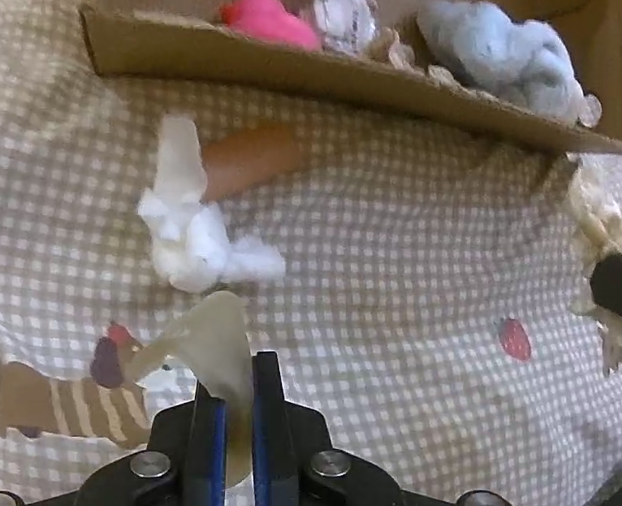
camera to the thin beige scrap at (214,335) distance pls
(in cm) Leave out the unit.
11.5

How far away from the viewer does pixel (323,344) sit (cm)? Leave out the unit.
20.6

How far is pixel (329,227) from me, looking through this camera (cm)? Leave out the unit.
21.4

What's the range from the camera to pixel (534,473) (cm)? Leave out the unit.
22.5

camera to pixel (319,184) distance pls
(in cm) Leave out the unit.
21.6

Depth of pixel (366,420) from the viewer (cm)? Leave out the unit.
20.1

